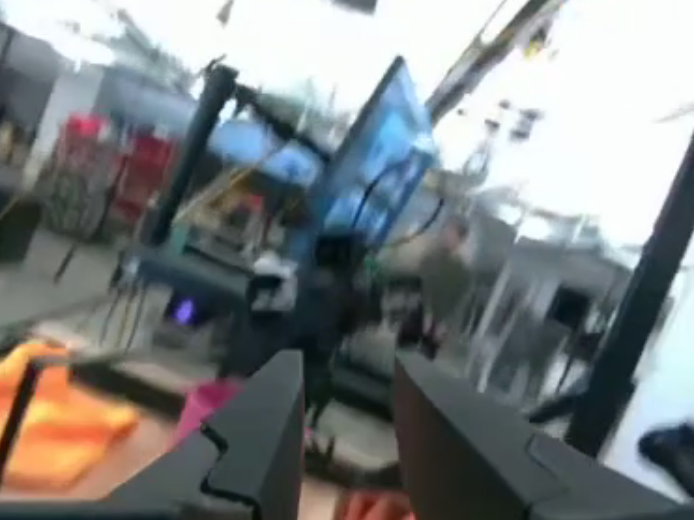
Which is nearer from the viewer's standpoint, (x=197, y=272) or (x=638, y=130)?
(x=197, y=272)

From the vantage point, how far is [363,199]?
1.298 meters

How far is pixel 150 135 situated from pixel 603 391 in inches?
190.98

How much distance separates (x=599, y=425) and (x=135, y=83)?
16.175 feet

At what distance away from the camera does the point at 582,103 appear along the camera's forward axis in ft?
15.060

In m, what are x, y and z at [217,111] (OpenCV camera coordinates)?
(-0.276, -0.315, 1.271)

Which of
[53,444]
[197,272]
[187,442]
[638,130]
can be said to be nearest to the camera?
[187,442]

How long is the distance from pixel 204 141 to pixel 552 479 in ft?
4.206

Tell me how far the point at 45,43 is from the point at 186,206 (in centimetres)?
416.3

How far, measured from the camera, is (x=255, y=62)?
488.4 cm

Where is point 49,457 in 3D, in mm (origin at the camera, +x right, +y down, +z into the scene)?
(-278, 185, 539)

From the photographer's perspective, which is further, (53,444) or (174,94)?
(174,94)

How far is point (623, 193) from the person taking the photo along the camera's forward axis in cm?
459.6

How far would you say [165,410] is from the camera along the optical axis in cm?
79.7

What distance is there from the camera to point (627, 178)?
4.603 meters

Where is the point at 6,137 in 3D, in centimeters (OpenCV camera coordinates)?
(-269.6, -97.2, 457.3)

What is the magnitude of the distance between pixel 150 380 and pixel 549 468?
0.825 metres

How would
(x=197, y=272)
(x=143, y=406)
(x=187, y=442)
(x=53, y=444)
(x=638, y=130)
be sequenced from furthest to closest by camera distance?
1. (x=638, y=130)
2. (x=197, y=272)
3. (x=143, y=406)
4. (x=53, y=444)
5. (x=187, y=442)

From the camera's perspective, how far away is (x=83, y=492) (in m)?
0.541

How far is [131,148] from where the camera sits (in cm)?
501.1

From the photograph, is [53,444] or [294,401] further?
[53,444]

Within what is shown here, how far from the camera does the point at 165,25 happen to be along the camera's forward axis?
4803 millimetres

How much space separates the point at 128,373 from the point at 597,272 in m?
4.325
